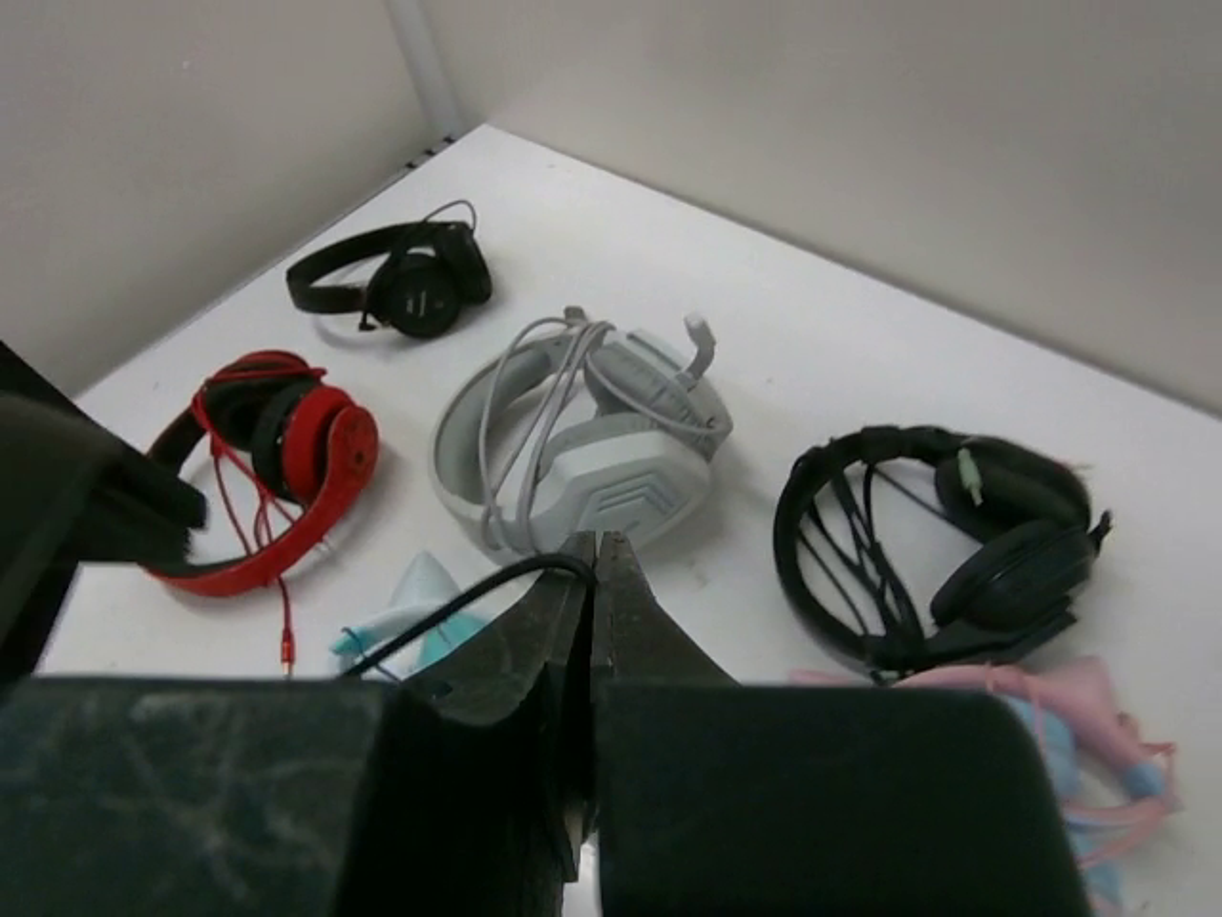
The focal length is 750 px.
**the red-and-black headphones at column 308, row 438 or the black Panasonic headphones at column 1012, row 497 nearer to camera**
the black Panasonic headphones

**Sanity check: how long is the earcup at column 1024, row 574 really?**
around 9.3 cm

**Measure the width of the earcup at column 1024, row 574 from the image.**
Around 4.6 cm, I'd say.

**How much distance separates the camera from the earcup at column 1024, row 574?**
I'd say 39.6 cm.

